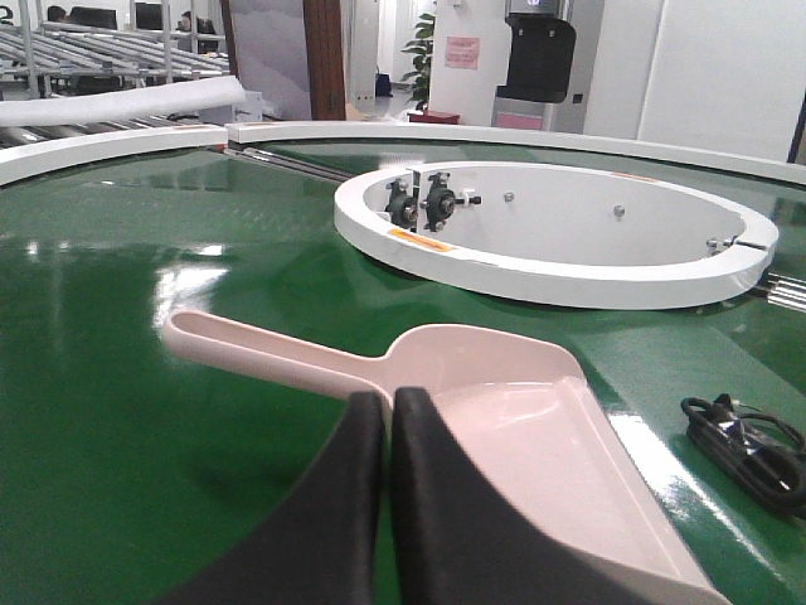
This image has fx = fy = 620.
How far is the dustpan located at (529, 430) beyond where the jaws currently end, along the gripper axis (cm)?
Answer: 24.9 cm.
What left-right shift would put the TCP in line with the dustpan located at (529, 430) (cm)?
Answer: Right by 10.1 cm.
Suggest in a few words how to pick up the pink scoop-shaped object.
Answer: Grip it by its handle.
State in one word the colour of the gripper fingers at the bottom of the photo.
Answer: Black
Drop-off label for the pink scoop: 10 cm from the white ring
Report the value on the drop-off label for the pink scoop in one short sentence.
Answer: The label gives a value of 10 cm.
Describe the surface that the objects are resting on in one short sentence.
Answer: The objects are on a shiny, dark green surface.
